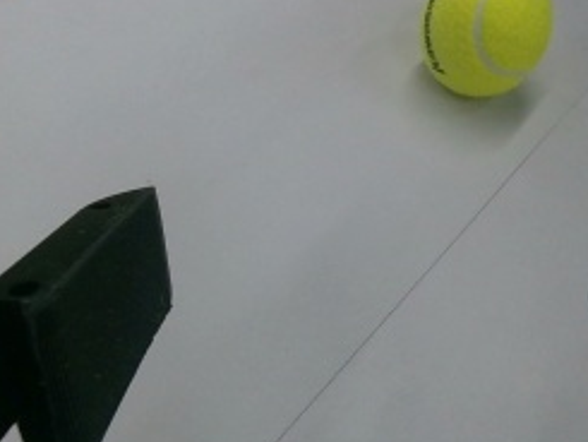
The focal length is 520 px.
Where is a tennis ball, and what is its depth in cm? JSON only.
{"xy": [488, 22], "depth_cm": 23.9}
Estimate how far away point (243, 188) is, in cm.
24.4
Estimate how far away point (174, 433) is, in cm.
18.7
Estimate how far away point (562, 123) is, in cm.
28.7
